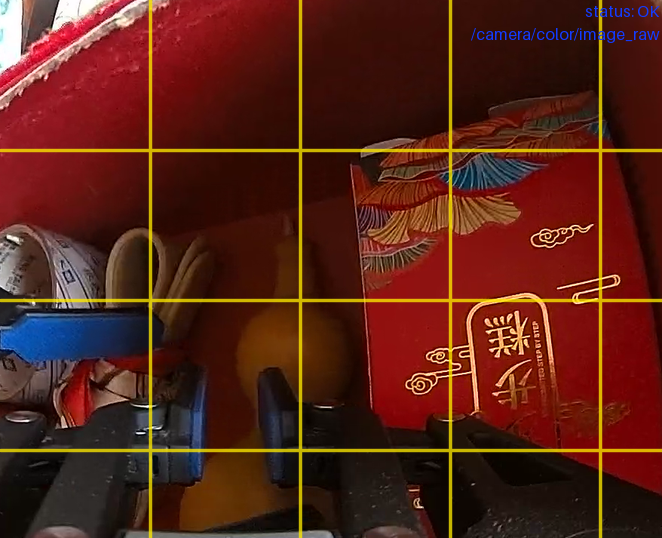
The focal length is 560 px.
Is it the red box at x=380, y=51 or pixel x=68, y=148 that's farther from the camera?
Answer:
Pixel x=68, y=148
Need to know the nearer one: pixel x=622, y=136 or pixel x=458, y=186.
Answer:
Pixel x=622, y=136
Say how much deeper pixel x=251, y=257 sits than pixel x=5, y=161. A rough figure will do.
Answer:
7 centimetres
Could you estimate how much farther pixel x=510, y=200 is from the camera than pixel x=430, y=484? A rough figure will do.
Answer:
6 centimetres
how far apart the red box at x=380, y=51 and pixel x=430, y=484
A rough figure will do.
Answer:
10 centimetres
